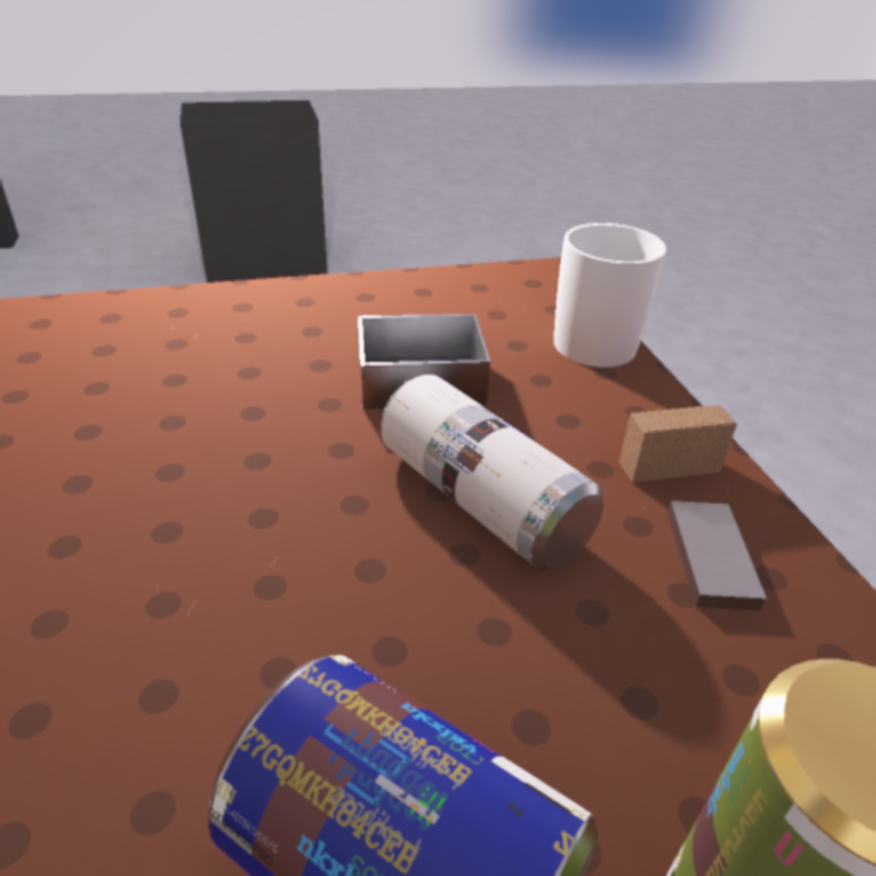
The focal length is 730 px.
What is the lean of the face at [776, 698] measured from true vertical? about 46 deg
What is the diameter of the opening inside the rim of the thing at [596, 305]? about 0.068 meters
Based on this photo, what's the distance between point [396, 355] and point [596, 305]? about 0.151 meters
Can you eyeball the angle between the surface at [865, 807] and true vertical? about 90 deg
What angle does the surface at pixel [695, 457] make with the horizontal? about 90 deg
